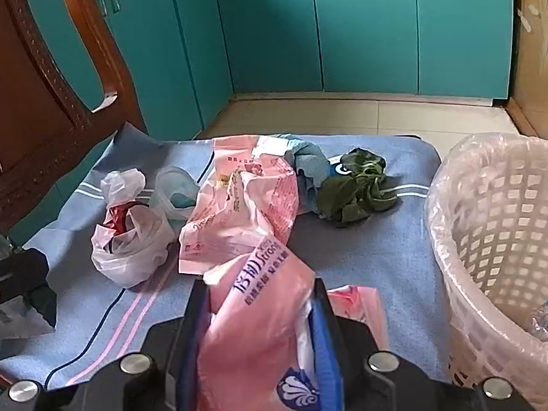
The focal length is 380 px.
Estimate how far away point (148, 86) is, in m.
1.132
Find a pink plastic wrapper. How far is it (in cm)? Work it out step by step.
Position in the image: (247, 202)
Endpoints: (197, 196), (290, 230)
Size in the image = sqrt((290 - 197)^2 + (230 - 196)^2) = 99 px
True size ≈ 8.5 cm
Distance from the camera = focal length * true size / size in the image = 380 * 8.5 / 99 = 32.6 cm
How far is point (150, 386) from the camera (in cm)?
7.1
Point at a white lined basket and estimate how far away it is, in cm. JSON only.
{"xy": [527, 219], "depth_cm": 36.1}
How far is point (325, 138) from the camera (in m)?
0.470
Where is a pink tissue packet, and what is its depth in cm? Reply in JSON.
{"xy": [258, 395], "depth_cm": 9.5}
